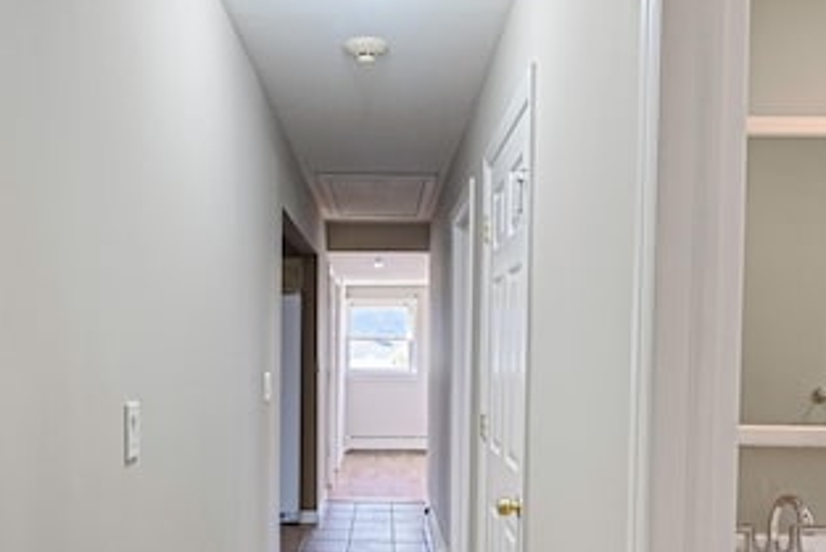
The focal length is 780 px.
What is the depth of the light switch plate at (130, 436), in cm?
152.5
